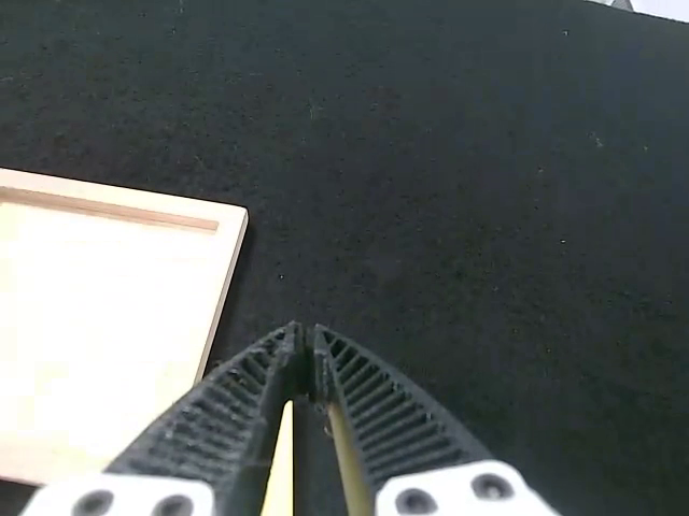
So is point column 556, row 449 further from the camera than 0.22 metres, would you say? nope
